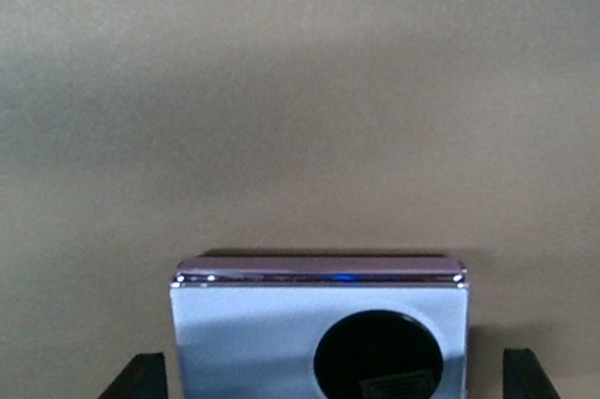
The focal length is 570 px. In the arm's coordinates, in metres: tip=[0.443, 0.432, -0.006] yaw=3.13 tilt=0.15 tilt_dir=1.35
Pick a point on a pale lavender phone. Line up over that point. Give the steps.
Pale lavender phone: pixel (317, 386)
Going straight down, the gripper lands at: (336, 361)
Gap right in the image ≈ -0.002 m
Gap up in the image ≈ 0.010 m, after correcting for the viewing angle (in raw pixels, the point is below the landing spot)
Image right, in the arm's axes = (cos(yaw), sin(yaw)) = (cos(3.13), sin(3.13)) = (-1.000, 0.012)
Image up, in the arm's axes = (-sin(yaw), cos(yaw)) = (-0.012, -1.000)
Move = gap right × image right + gap up × image up = -0.002 × (-1.000, 0.012) + 0.010 × (-0.012, -1.000) = (0.002, -0.010) m
Target = tip + move = (0.443, 0.432) + (0.002, -0.010) = (0.445, 0.422) m
Distance to move = √(0.002² + (-0.010)²) = 0.010 m
Lined up already (within 0.02 m)? 0.010 < 0.02, so yes
